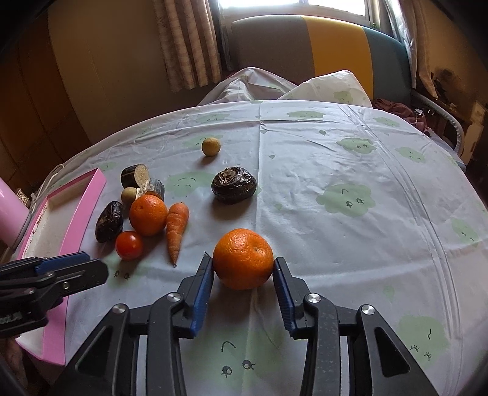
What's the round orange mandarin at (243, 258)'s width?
The round orange mandarin at (243, 258): about 3.8 centimetres.

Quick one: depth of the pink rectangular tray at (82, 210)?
About 18.8 centimetres from the camera.

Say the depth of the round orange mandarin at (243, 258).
Somewhere near 10.6 centimetres.

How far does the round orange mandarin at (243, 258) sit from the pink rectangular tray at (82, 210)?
Close to 23.6 centimetres.

